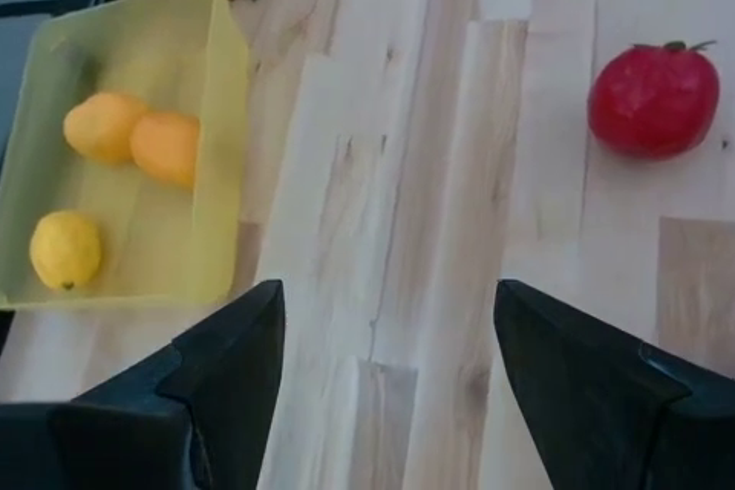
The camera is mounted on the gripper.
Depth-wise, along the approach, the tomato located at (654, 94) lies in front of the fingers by 17 cm.
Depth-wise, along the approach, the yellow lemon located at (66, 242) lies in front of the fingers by 26 cm.
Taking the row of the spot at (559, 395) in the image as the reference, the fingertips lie above it.
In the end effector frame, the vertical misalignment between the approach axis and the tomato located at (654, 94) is 3 cm up.
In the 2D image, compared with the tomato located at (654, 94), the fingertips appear lower.
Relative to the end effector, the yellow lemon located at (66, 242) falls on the left.
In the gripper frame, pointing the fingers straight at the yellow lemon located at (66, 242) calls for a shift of 23 cm left and 9 cm down.
